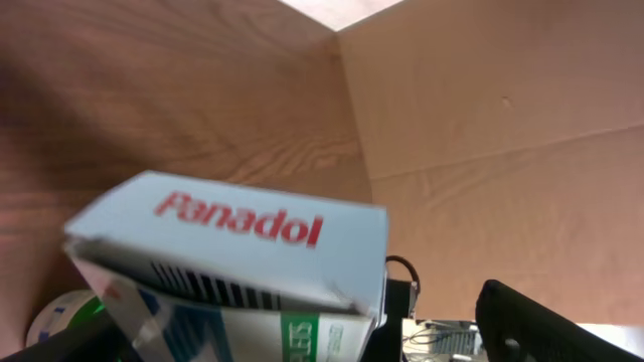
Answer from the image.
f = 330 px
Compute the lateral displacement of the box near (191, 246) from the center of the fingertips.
1.9 cm left
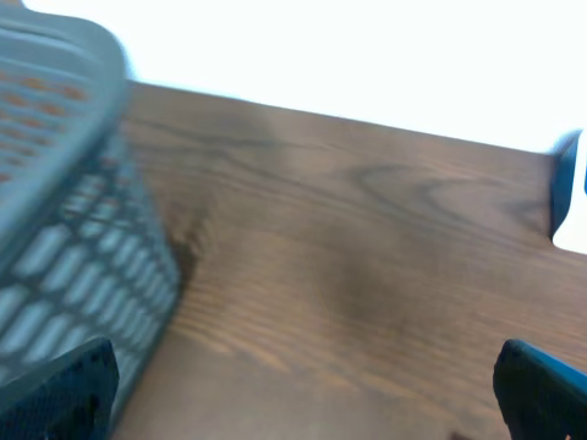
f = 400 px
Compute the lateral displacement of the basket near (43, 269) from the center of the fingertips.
13.4 cm left
